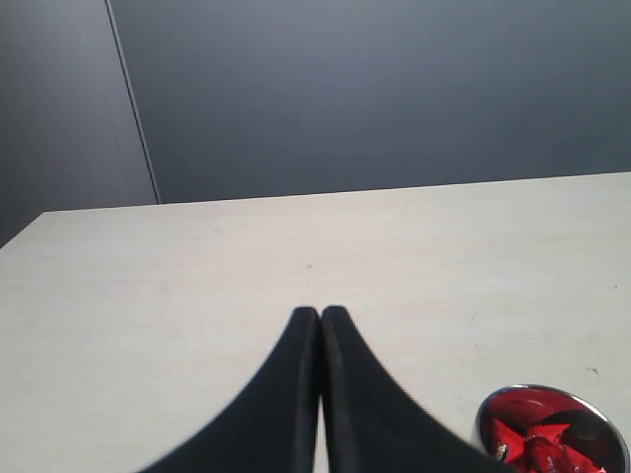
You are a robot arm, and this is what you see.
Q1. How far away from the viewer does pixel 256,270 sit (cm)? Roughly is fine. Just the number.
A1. 56

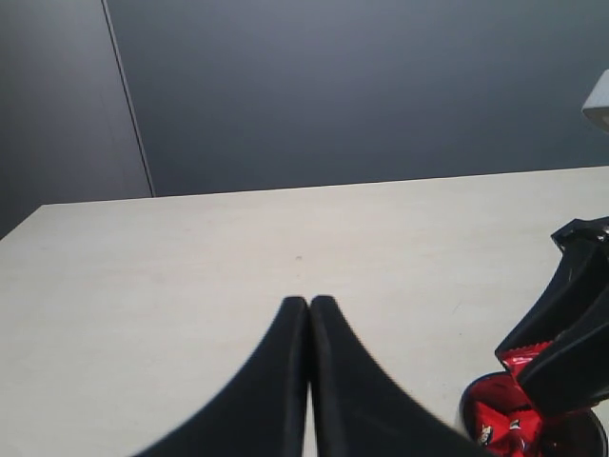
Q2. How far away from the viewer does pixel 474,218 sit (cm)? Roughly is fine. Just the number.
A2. 61

